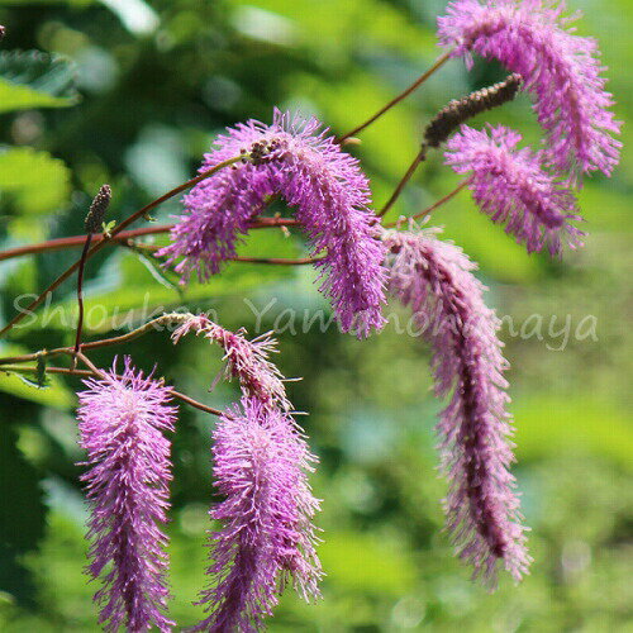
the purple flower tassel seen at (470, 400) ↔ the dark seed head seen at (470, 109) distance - 8 centimetres
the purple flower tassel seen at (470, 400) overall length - 10 centimetres
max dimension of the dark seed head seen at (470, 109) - 3 centimetres
